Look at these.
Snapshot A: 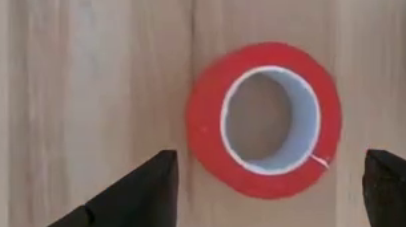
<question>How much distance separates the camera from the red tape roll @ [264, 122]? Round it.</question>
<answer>around 19 cm</answer>
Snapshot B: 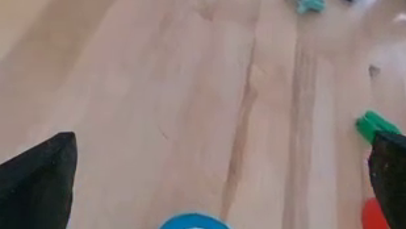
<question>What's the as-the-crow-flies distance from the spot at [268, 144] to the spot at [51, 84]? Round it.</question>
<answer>around 18 cm</answer>
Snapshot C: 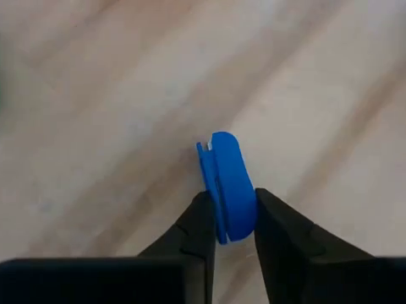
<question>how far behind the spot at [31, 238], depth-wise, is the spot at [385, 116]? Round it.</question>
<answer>around 3 cm</answer>
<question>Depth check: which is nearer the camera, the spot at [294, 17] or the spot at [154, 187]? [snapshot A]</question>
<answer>the spot at [154, 187]</answer>
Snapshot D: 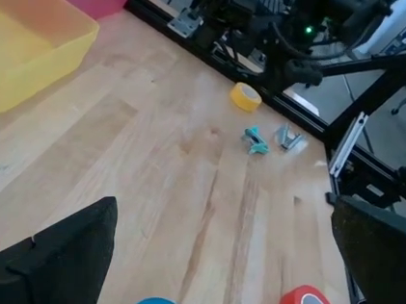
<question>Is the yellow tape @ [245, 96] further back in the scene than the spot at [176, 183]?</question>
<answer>yes</answer>
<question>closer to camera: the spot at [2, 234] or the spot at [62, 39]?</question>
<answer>the spot at [2, 234]</answer>
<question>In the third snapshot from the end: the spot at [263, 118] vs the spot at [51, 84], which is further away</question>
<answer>the spot at [263, 118]</answer>
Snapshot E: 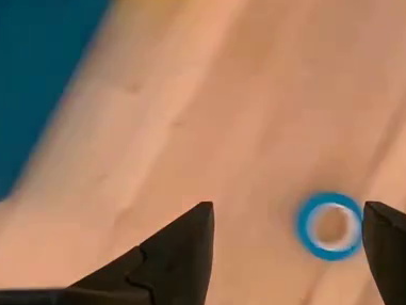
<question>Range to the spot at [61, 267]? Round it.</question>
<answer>around 34 cm</answer>
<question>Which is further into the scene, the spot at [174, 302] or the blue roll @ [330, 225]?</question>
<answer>the blue roll @ [330, 225]</answer>
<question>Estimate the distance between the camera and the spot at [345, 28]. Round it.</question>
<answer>around 32 cm</answer>
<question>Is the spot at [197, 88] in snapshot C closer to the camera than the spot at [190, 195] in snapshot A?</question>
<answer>yes</answer>
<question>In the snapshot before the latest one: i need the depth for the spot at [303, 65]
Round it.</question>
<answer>around 47 cm</answer>
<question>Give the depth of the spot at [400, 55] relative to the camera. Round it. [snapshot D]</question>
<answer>around 60 cm</answer>
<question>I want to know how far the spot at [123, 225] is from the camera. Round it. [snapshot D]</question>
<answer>around 31 cm</answer>
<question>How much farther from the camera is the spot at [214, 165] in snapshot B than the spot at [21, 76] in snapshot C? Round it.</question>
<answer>21 cm</answer>
